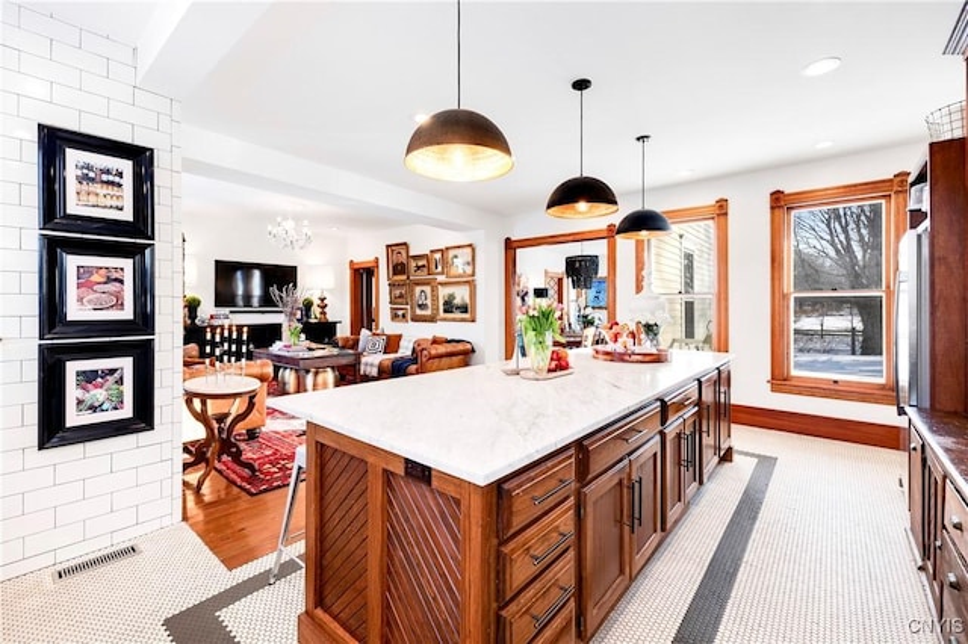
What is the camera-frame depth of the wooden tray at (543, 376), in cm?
242.8
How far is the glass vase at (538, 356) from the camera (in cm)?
238.1
